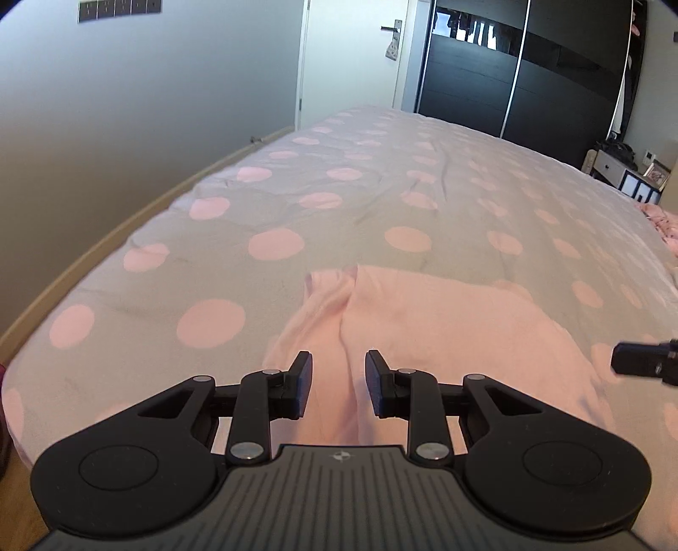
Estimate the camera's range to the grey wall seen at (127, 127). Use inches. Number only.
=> 38.6
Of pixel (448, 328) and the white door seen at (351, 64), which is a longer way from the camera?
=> white door seen at (351, 64)
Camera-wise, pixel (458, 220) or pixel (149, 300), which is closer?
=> pixel (149, 300)
